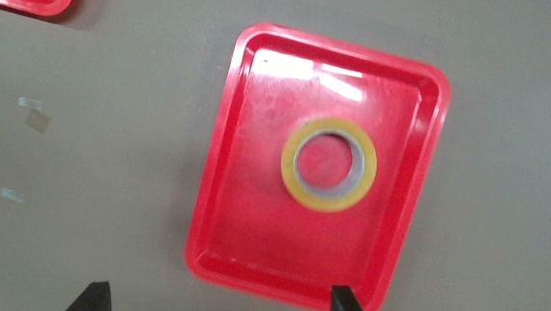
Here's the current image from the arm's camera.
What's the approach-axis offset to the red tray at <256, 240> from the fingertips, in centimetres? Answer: Roughly 33.5 centimetres.
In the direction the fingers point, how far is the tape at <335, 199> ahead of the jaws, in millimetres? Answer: 283 millimetres.
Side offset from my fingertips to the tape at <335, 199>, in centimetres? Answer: 11.8 centimetres to the right, roughly.
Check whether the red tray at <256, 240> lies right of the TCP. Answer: yes
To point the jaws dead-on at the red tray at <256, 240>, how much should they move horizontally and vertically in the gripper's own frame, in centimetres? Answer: Move 2.4 centimetres to the right and 9.2 centimetres down.
